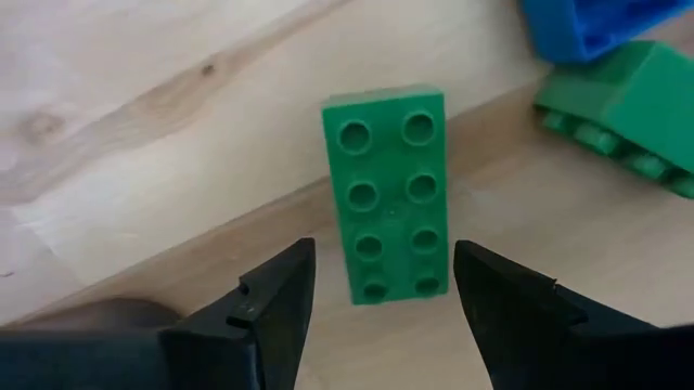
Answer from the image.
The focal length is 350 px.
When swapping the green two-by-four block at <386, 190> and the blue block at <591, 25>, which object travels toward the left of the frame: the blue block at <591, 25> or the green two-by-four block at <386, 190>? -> the blue block
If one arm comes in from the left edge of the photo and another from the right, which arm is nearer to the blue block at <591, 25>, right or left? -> right
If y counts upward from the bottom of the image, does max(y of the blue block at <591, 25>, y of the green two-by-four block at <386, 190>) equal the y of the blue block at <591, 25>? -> yes
